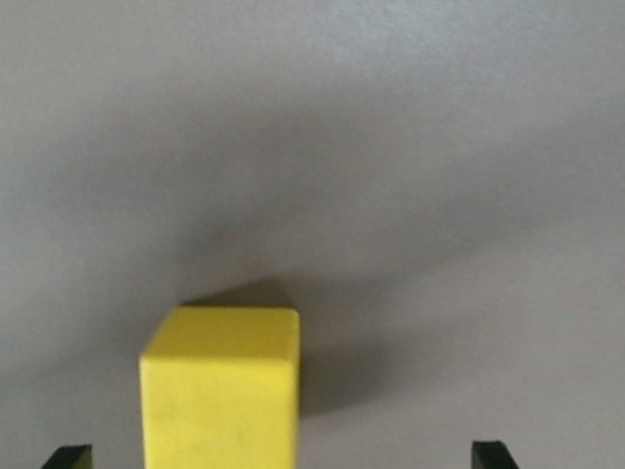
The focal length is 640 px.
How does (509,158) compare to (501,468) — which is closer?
(501,468)

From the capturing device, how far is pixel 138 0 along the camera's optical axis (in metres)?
0.23

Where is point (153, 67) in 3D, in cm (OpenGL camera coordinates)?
(-5.8, 6.1, -23.2)

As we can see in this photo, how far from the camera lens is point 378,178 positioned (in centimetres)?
23.9

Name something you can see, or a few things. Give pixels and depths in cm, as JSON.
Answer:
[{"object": "block", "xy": [221, 401], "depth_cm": 20.9}]

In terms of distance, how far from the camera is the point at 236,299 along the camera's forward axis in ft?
0.83

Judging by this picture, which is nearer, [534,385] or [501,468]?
[501,468]

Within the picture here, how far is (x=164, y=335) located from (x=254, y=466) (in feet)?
0.18

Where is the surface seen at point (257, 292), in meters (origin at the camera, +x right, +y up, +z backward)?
(-0.021, -0.022, -0.252)

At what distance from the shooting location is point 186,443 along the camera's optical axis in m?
0.21

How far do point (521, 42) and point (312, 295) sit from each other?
0.399ft

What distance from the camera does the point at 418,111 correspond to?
0.763ft

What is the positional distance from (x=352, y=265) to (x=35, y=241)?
4.83 inches

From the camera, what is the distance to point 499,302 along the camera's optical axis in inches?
9.80

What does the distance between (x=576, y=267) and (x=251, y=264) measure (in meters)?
0.12

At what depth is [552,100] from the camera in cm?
23.0

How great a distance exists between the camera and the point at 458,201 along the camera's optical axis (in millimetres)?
240

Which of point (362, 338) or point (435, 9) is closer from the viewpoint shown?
point (435, 9)
